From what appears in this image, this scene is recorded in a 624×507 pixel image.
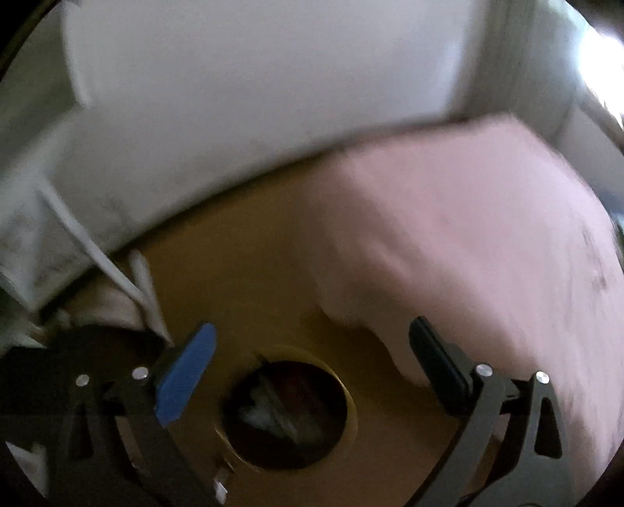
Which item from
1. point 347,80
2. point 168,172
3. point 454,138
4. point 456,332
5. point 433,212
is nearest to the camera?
point 456,332

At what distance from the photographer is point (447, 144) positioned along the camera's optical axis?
0.535 meters

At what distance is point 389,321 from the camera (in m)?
0.400

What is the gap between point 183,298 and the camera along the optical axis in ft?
2.288

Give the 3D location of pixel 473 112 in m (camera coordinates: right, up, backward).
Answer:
(1.543, 1.413, -1.612)

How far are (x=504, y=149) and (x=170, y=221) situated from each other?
1318 mm

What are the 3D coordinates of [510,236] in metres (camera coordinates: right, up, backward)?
(0.413, 0.050, -0.380)

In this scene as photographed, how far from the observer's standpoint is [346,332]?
668mm

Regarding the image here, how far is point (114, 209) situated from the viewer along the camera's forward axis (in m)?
0.635

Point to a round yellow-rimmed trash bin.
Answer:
(288, 412)

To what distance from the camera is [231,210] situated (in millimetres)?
925

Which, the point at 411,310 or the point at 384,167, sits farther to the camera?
the point at 384,167

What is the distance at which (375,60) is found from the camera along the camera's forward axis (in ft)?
2.795

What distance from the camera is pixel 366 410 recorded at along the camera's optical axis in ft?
1.758

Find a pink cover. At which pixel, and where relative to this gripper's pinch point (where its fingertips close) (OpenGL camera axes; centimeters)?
(488, 234), offset (34.1, 8.7, -25.1)

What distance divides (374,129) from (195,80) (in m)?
1.052

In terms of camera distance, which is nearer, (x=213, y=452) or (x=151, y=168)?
(x=213, y=452)

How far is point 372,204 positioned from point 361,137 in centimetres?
103.8

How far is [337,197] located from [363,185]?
0.179 ft
